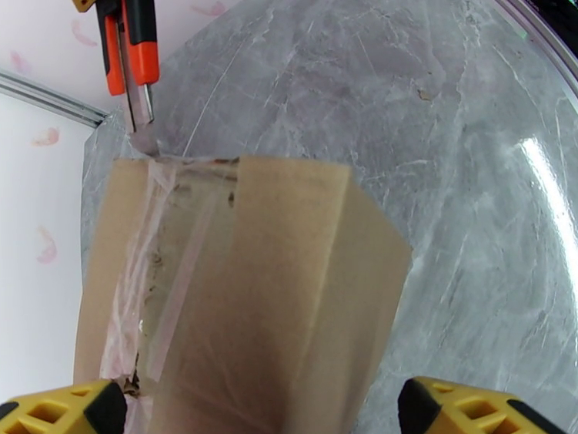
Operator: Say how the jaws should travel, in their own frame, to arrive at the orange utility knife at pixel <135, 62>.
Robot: left 59 mm, then up 100 mm, then forward 82 mm
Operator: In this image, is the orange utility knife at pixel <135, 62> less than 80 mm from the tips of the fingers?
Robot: no
